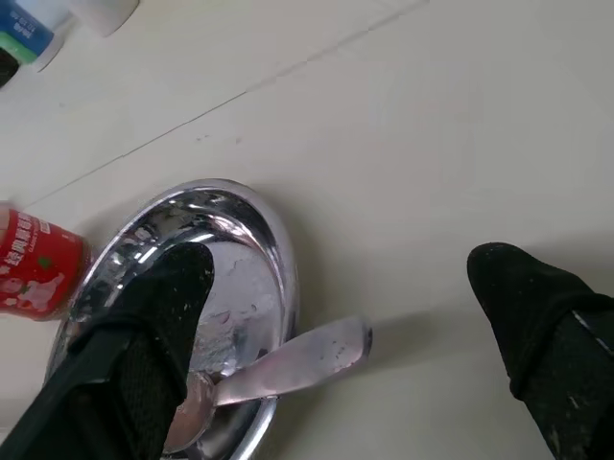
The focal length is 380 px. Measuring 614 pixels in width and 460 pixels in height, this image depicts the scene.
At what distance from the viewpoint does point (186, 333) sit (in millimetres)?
83

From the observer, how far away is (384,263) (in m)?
0.140

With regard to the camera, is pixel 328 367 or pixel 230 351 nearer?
pixel 328 367

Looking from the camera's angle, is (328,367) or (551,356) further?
(328,367)

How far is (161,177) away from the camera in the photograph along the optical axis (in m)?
0.252

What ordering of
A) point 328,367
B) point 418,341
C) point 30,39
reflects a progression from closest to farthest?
point 328,367 → point 418,341 → point 30,39

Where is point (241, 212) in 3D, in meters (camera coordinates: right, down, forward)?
(-0.027, -0.008, 0.166)

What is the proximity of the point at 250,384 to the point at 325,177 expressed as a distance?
9.5cm

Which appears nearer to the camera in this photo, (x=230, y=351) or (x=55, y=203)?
(x=230, y=351)

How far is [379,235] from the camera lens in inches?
5.75

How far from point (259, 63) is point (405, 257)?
17.9 centimetres

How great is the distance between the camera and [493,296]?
8.6cm

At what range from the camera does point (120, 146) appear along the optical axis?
0.305 m

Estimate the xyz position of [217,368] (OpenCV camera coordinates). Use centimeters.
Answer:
(-3.6, 5.9, 16.2)

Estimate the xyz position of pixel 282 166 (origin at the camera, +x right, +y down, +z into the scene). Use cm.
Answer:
(-1.0, -3.3, 19.4)

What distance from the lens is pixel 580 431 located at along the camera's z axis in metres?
0.061

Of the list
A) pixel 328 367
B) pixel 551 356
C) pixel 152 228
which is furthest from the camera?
pixel 152 228

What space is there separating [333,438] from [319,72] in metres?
0.182

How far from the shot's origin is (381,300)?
0.134 m

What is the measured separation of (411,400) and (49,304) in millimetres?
219

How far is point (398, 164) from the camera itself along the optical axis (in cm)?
15.7

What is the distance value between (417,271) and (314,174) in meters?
0.071

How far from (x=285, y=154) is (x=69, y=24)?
57.5 centimetres
